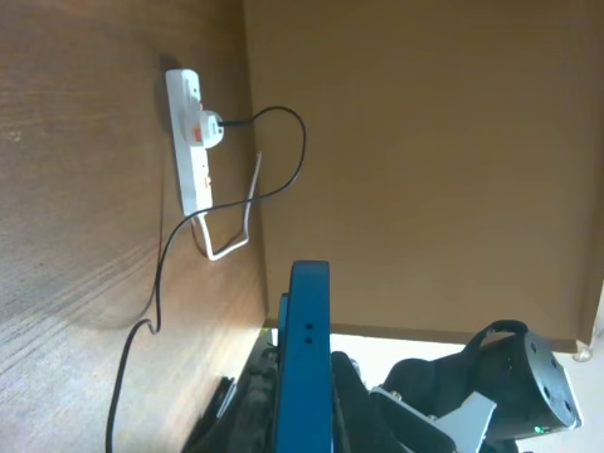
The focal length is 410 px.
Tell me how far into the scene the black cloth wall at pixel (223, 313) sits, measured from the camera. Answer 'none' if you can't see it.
none

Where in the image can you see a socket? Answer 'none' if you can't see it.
(193, 151)

